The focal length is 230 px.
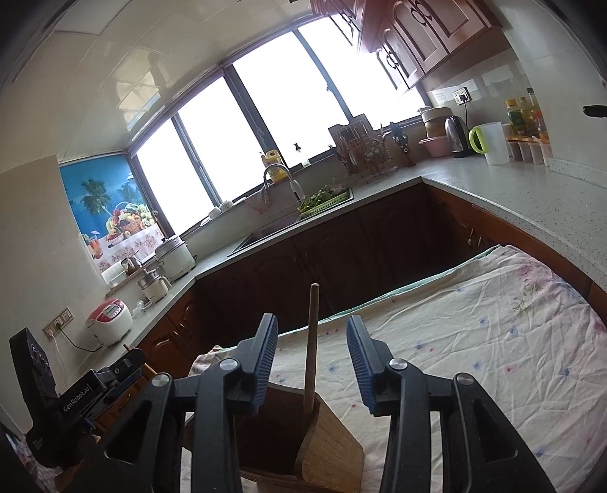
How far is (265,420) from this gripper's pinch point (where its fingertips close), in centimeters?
11.3

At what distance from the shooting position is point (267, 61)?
4.526 feet

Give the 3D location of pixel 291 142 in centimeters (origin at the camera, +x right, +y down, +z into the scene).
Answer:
(-12.9, -91.8, 165.2)

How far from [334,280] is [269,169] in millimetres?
904

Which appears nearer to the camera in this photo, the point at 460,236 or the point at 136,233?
the point at 460,236

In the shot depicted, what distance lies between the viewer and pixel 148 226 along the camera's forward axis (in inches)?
74.03

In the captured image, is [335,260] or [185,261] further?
[185,261]

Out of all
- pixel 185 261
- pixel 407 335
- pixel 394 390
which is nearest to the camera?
pixel 394 390

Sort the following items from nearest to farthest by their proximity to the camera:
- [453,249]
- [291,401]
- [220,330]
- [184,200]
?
[291,401]
[453,249]
[220,330]
[184,200]

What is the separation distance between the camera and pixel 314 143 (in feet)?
5.35

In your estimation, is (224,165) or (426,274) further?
(224,165)

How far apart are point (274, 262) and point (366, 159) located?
821 millimetres

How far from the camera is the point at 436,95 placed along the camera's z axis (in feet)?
3.92

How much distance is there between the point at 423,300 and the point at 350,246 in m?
0.80

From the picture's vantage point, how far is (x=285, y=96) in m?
1.51

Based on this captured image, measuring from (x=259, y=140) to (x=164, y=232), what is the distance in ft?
4.40

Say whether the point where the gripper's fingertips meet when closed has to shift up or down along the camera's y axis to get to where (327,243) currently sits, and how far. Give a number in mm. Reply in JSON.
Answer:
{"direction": "up", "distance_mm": 119}

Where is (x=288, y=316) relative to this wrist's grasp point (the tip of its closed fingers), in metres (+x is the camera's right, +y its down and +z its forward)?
(-0.126, 0.309, 1.283)

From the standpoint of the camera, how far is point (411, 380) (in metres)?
0.07

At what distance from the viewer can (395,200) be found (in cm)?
102.1

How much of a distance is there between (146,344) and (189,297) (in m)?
0.44

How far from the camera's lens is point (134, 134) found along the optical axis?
5.381ft

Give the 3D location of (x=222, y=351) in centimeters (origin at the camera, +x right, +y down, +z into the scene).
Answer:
(-21.1, 22.5, 51.6)

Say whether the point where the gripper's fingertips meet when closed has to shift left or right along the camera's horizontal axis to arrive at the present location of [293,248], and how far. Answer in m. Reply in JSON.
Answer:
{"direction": "left", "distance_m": 0.079}

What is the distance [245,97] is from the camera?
60.10 inches

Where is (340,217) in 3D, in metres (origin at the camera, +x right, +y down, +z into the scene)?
(0.155, -0.206, 1.100)

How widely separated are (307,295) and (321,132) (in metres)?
1.21
